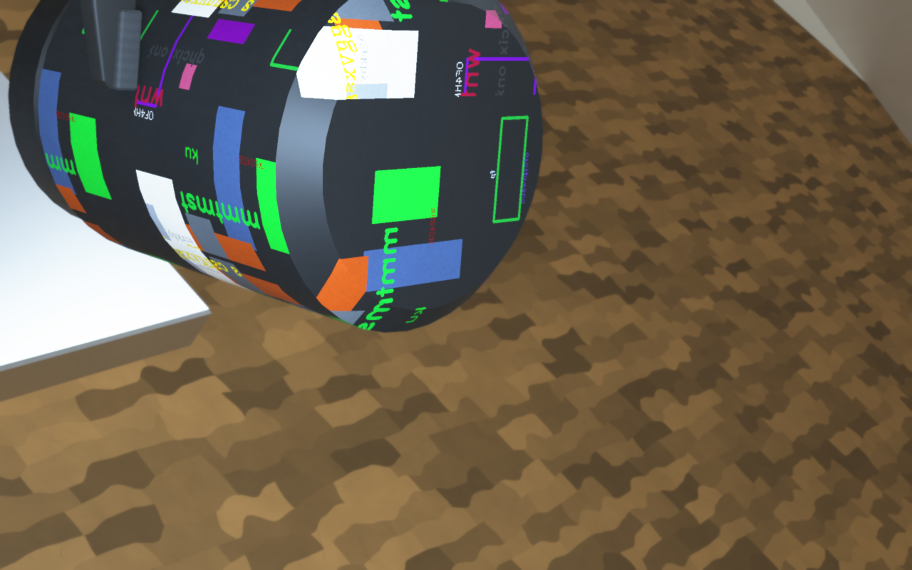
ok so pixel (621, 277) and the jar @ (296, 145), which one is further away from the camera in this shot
Pixel (621, 277) is the more distant one.
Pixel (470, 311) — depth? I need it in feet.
I'd say 7.6 feet.
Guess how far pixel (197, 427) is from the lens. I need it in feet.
That's 5.7 feet.
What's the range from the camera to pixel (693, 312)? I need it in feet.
The depth is 9.1 feet.
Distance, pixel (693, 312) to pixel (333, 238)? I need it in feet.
Somewhere around 8.4 feet.
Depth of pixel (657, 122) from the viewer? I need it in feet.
Maybe 11.3 feet.
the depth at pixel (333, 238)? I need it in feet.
The camera is 0.9 feet from pixel (333, 238).
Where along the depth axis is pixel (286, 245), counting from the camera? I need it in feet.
It's 0.9 feet away.
